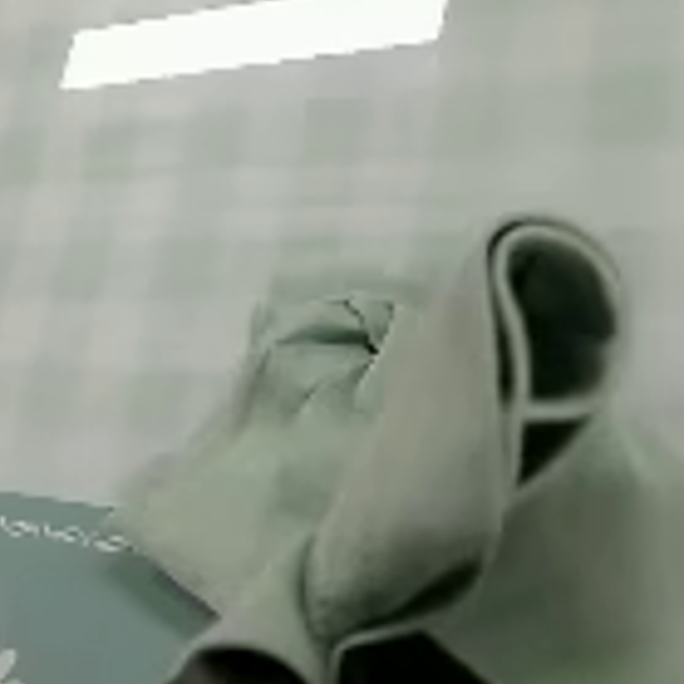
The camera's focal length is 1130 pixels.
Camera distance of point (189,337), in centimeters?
Roughly 61.2 cm.
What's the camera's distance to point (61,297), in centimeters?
Roughly 67.1 cm.
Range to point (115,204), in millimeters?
Estimated at 671 mm.
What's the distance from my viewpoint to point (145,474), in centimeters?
Maybe 59.8 cm.
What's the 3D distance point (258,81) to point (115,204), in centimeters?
They're about 11.2 cm apart.
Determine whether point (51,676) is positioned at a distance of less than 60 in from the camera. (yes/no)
yes
